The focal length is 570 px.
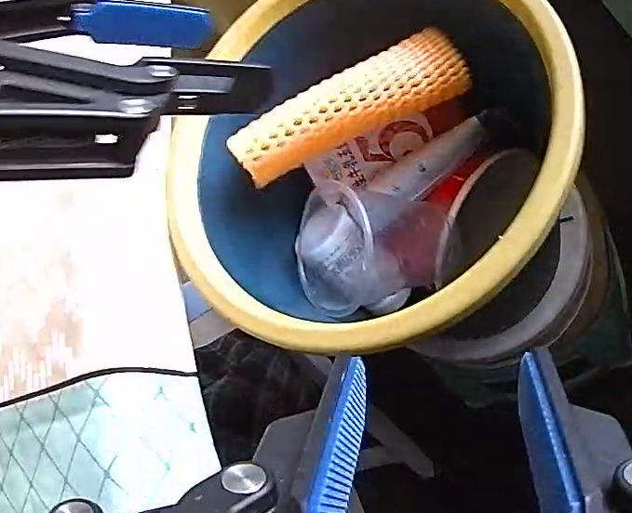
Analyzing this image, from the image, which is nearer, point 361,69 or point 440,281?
point 361,69

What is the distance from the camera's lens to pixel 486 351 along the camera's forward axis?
0.46 meters

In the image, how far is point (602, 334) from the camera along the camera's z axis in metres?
0.59

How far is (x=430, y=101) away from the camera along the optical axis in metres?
0.31

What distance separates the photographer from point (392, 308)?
0.41 metres

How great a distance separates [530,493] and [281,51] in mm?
713

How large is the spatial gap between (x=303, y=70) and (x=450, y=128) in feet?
0.34

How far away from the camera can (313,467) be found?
84mm

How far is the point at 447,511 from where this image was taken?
2.672ft

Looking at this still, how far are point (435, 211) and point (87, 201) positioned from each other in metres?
0.21

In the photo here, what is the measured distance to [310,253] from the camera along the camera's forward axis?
384 millimetres

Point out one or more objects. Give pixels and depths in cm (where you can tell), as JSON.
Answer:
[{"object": "orange foam net sleeve", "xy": [345, 103]}, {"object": "clear plastic cup", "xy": [345, 242]}, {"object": "red paper cup", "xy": [487, 196], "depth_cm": 35.6}]

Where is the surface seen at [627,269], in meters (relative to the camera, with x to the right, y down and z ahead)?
(0.449, 0.023, 0.745)

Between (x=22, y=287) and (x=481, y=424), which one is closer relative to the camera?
(x=22, y=287)

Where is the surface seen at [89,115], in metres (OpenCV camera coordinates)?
(-0.056, -0.033, 0.129)

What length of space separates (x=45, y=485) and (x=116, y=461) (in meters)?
0.07

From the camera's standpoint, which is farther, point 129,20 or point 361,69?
point 361,69

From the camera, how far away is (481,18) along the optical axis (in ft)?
0.94
